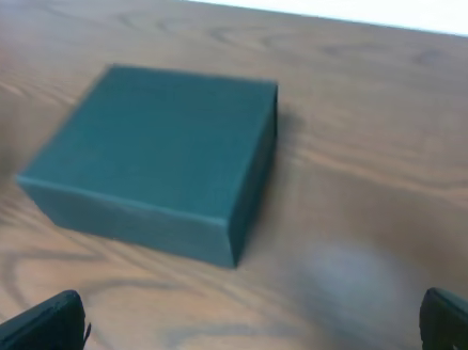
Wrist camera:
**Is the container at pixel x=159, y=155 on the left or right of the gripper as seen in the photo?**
left

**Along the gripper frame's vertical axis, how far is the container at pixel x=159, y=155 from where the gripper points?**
down 29mm

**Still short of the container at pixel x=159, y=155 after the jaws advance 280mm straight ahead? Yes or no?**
no

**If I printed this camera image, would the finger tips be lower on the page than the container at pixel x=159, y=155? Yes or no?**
yes

